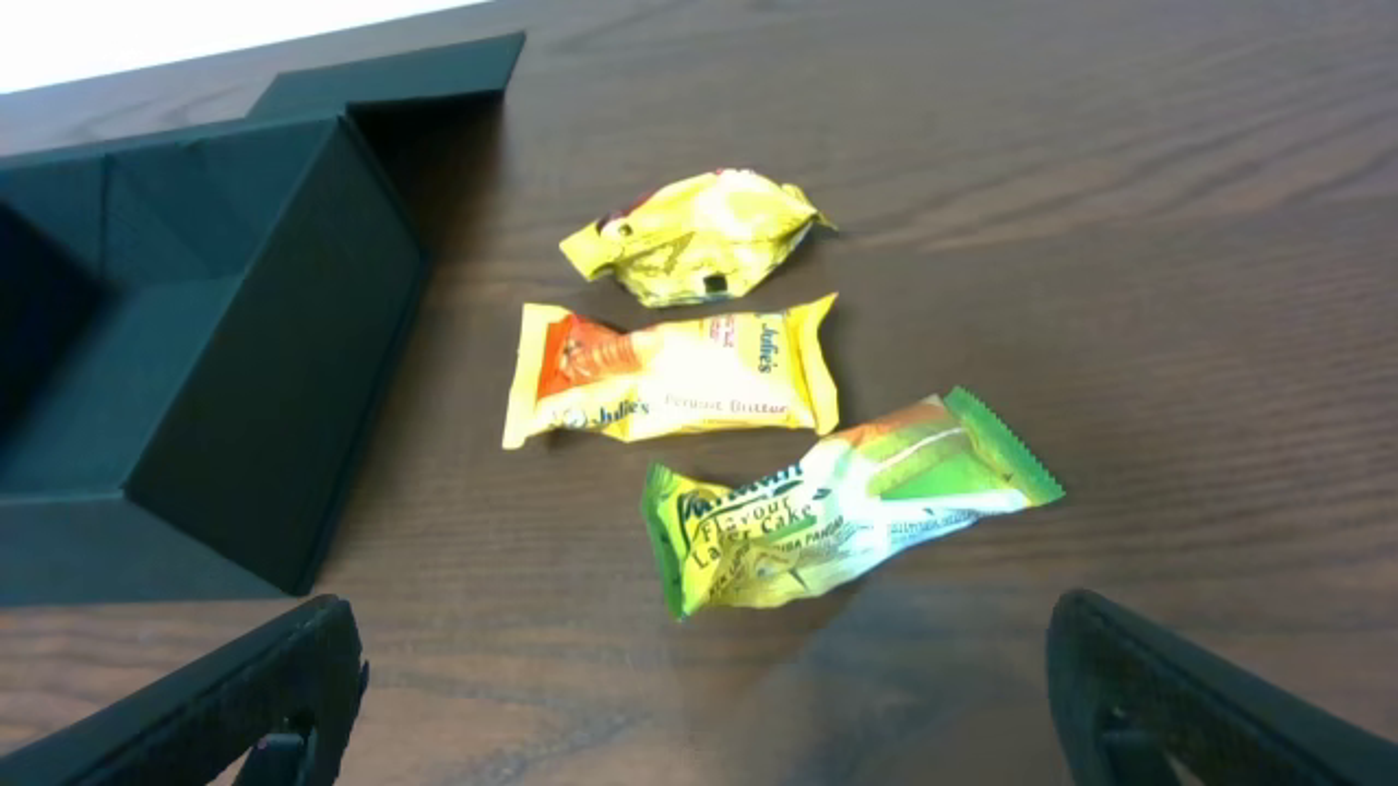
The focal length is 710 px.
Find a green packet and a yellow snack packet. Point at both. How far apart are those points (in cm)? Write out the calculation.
Green packet: at (765, 542), depth ≈ 20.3 cm
Yellow snack packet: at (715, 372), depth ≈ 25.3 cm
Offset across the image ≈ 5.1 cm
Depth offset = 25.3 − 20.3 = 5.0 cm
Total distance = √(offset across the image² + depth offset²) = √(5.1² + 5.0²) = 7.1 cm
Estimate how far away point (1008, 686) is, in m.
0.190
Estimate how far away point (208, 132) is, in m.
0.303
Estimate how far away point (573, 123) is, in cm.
40.6
